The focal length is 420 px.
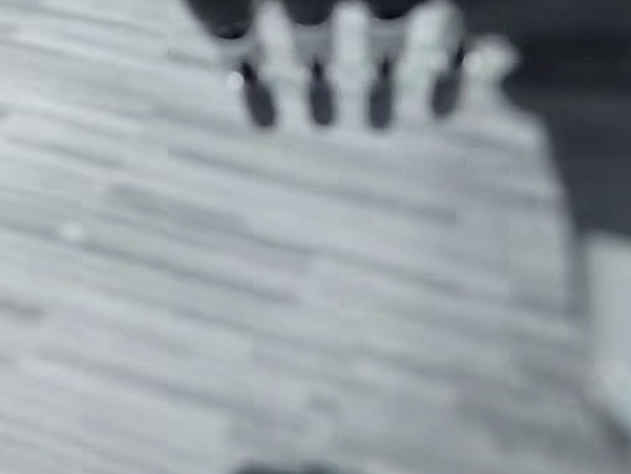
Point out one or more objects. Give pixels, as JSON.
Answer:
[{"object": "carpet", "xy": [112, 267]}]

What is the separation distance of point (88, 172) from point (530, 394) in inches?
29.11

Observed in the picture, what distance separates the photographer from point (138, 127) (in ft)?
2.510

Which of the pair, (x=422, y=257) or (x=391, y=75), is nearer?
(x=391, y=75)

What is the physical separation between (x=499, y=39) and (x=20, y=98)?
905mm

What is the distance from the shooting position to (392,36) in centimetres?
11.0

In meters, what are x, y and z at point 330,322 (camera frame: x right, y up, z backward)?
(0.021, -0.118, -0.566)

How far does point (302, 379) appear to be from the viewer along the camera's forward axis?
526 mm

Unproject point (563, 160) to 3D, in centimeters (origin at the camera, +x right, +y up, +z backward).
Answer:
(7.9, 2.4, -13.0)

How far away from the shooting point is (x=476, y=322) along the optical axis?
0.563 meters

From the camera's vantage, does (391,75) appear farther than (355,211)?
No

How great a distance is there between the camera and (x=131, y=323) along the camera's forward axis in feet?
1.895

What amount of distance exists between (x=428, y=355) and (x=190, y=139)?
531 millimetres

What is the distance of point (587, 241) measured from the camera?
0.478ft

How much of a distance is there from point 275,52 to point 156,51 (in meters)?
0.224

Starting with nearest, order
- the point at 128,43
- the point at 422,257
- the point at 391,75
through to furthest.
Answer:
the point at 391,75 < the point at 422,257 < the point at 128,43

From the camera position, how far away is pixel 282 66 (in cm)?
84.9

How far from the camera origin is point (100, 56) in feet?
2.813
